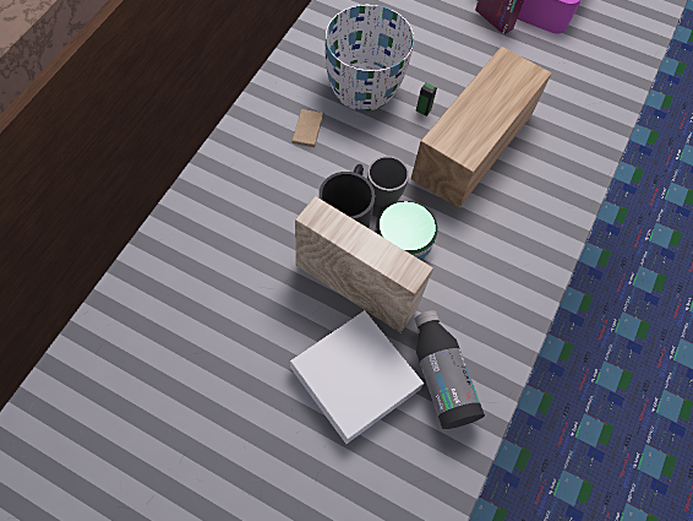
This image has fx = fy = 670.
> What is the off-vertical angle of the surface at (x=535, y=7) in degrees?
approximately 0 deg
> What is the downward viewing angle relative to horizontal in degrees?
approximately 63 deg
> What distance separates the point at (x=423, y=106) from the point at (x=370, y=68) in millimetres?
approximately 120 millimetres
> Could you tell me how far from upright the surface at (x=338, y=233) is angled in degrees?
approximately 90 deg
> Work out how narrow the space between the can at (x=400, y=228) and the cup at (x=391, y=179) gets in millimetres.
approximately 6 millimetres
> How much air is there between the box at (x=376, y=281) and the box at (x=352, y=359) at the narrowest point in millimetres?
approximately 12 millimetres
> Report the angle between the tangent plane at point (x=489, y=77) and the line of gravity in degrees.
approximately 90 deg
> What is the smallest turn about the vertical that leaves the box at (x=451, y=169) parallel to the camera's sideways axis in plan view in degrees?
approximately 54 deg
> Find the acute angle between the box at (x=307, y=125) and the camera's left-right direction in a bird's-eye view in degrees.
approximately 79 deg
